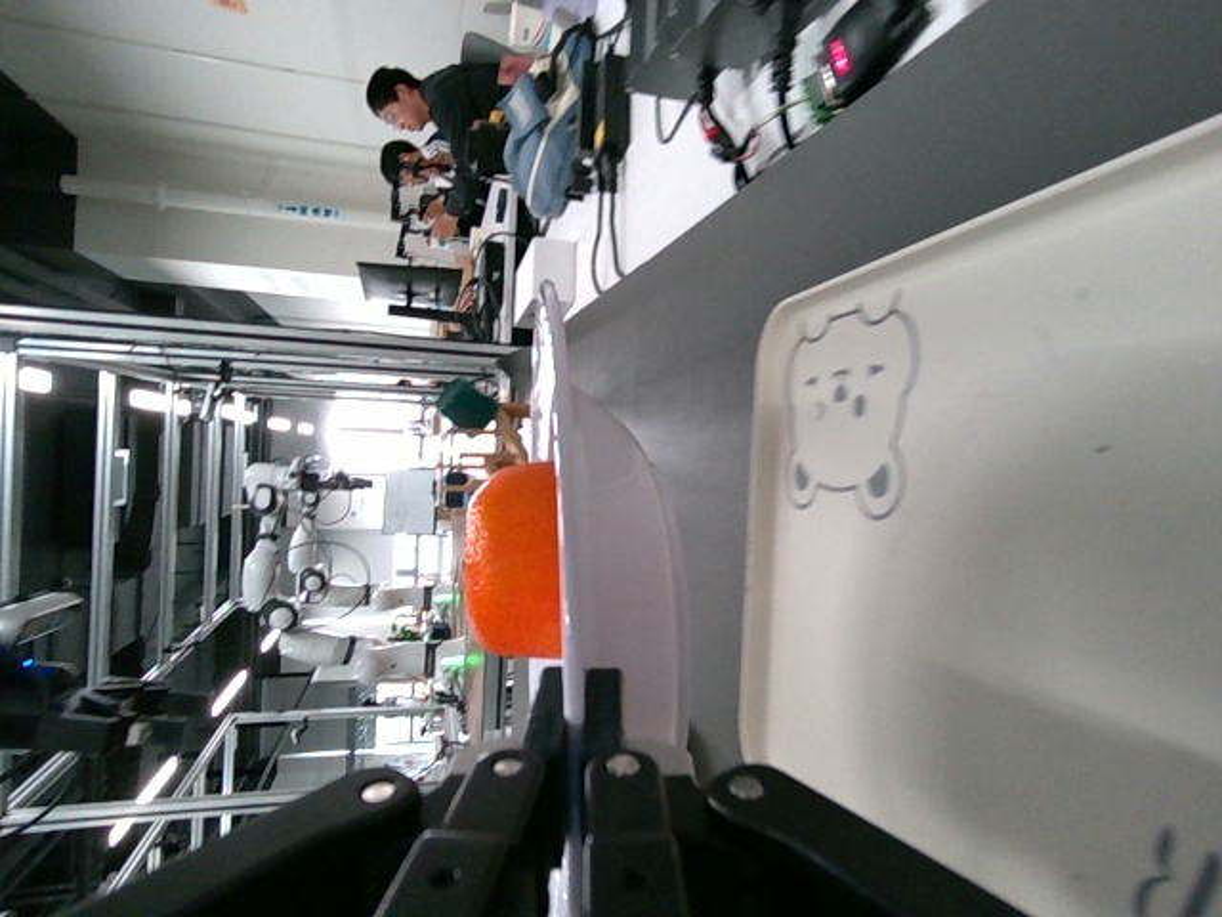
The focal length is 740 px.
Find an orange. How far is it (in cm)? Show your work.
Location: (510, 554)
Endpoints: (506, 468), (516, 655)
Size in pixels = √((516 - 506)² + (655 - 468)²) = 187 px
Real size ≈ 5.8 cm
Depth = focal length × real size / size in pixels = 740 × 5.8 / 187 = 23.0 cm
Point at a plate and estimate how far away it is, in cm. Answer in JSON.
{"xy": [982, 629], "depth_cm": 26.1}
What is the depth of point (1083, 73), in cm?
23.9
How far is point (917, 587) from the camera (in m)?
0.296
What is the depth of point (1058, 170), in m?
0.246
